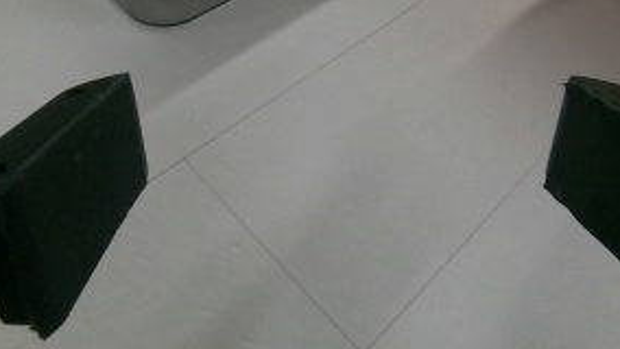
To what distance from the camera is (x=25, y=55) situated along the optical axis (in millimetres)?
195

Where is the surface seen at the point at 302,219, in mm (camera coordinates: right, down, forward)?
(-3, 16, 169)

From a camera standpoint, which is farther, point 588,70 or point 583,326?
point 588,70

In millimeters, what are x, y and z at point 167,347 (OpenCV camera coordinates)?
(-42, 51, 144)

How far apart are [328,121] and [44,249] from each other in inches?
5.37

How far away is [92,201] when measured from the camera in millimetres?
80

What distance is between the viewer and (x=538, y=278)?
0.545 ft

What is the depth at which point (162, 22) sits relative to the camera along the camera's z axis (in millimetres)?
207

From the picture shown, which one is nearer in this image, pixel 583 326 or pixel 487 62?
pixel 583 326

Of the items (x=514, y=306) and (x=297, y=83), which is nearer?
(x=514, y=306)

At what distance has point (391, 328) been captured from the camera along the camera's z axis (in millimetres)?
153

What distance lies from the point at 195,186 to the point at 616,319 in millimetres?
151

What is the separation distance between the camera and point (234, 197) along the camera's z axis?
0.17 m

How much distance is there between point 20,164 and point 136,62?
147mm

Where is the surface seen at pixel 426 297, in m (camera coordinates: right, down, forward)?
(0.039, 0.040, 0.159)

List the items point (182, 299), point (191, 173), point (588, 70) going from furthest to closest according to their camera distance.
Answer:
point (588, 70) > point (191, 173) > point (182, 299)

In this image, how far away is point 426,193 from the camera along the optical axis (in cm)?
18.0

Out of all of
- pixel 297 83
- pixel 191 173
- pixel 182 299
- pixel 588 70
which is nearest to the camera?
pixel 182 299

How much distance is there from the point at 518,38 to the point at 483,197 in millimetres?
97

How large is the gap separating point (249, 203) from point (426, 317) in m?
0.07

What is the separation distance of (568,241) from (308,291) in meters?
0.10

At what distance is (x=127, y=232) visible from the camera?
6.33 inches

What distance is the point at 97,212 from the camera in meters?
0.08
